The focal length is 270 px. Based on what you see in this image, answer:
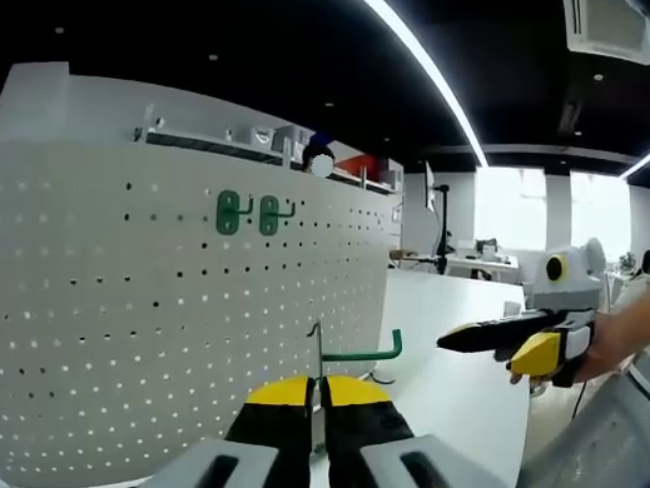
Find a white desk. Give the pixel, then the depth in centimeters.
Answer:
[450,389], 43.8 centimeters

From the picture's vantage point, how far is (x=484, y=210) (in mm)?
4784

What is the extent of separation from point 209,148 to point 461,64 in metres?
2.92

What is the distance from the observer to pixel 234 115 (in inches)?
110.32

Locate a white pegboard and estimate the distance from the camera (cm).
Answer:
[148, 308], 19.3 cm

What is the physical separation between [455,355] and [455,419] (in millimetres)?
273

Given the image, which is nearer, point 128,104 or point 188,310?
point 188,310

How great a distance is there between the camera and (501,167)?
4.49 meters

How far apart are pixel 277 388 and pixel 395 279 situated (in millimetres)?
1659

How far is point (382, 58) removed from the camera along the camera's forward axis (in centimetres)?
228.8

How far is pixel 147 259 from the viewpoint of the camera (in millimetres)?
191

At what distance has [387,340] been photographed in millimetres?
701

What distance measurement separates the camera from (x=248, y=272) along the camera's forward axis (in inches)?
10.84

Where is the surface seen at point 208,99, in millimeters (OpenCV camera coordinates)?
(-1307, -1670, 2496)

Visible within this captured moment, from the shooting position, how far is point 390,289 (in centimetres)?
137.6

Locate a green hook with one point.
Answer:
(365, 357)

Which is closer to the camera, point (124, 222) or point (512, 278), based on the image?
point (124, 222)

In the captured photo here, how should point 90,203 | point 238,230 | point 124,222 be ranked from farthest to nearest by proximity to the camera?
point 238,230 → point 124,222 → point 90,203

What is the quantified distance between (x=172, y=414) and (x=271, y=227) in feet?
0.79

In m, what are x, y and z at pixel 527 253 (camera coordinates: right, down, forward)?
(4.043, 0.148, 4.135)
